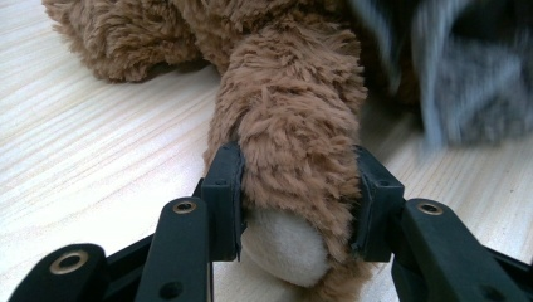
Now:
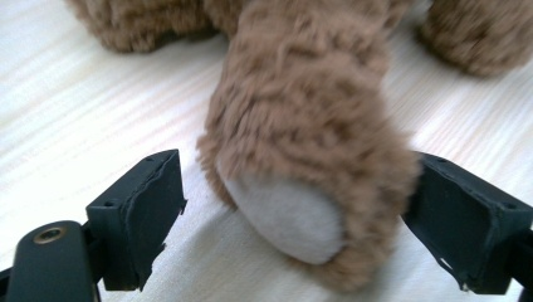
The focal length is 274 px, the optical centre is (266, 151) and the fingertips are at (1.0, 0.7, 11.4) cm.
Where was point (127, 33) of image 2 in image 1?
[121, 64]
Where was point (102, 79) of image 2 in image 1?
[93, 107]
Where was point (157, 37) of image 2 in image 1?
[150, 67]
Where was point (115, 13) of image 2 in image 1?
[110, 47]
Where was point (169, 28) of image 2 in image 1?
[161, 60]
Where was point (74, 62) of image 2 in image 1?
[65, 91]
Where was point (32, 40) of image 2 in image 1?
[20, 70]
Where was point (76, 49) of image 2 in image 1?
[66, 79]
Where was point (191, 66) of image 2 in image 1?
[182, 94]
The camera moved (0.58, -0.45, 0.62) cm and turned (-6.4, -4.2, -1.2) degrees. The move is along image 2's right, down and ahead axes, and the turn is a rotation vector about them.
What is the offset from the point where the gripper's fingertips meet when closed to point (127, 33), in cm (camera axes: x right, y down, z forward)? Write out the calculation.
Match in image 1: (121, 64)
Lens distortion: small
With the camera's turn undone = (121, 64) rotated by (6.4, 4.2, 1.2) degrees = (142, 30)
Disparity in x = 142 - 127 = 15 px
Pixels from centre = 142 - 266 = -124 px
Depth = (focal length × move right - pixels from centre × move ahead) / disparity = (274 × 0.58 - (-124) × 0.62) / 15 = (158.92 - (-76.88)) / 15 = 235.8 / 15 = 15.7 cm
Right of the camera = (x - centre x) × depth / focal length = (127 - 266) × 15.7 / 274 = -8.0 cm
Down from the camera = (y - centre y) × depth / focal length = (33 - 151) × 15.7 / 274 = -6.8 cm
Offset = (right, down, depth) - fingertips = (-8.0, -6.8, 15.7) - (1.0, 0.7, 11.4) = (-9.0, -7.5, 4.3) cm
Between the fingers? no
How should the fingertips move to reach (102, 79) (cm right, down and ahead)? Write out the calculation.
Match in image 1: (93, 107)
Lens distortion: small
With the camera's turn undone = (93, 107) rotated by (6.4, 4.2, 1.2) degrees = (117, 74)
Disparity in x = 117 - 102 = 15 px
Pixels from centre = 117 - 266 = -149 px
Depth = (focal length × move right - pixels from centre × move ahead) / disparity = (274 × 0.58 - (-149) × 0.62) / 15 = (158.92 - (-92.38)) / 15 = 251.3 / 15 = 16.8 cm
Right of the camera = (x - centre x) × depth / focal length = (102 - 266) × 16.8 / 274 = -10.1 cm
Down from the camera = (y - centre y) × depth / focal length = (79 - 151) × 16.8 / 274 = -4.4 cm
Offset = (right, down, depth) - fingertips = (-10.1, -4.4, 16.8) - (1.0, 0.7, 11.4) = (-11.1, -5.1, 5.4) cm
Between the fingers? no
